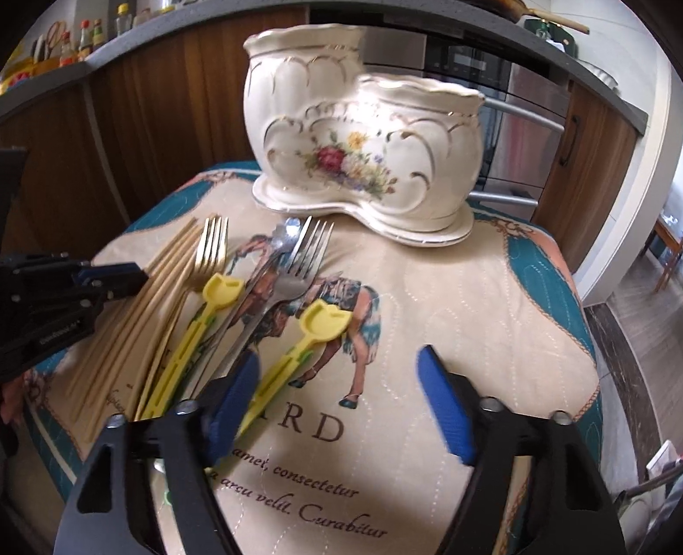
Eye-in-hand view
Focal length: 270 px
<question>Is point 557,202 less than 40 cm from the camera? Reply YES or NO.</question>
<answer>NO.</answer>
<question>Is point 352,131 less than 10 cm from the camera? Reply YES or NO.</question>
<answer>NO.</answer>
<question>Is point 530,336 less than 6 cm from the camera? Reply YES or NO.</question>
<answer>NO.</answer>
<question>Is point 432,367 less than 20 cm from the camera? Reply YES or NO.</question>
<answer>YES.</answer>
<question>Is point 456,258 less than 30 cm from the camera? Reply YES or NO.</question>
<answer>YES.</answer>
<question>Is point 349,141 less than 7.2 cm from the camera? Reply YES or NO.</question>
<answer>NO.</answer>
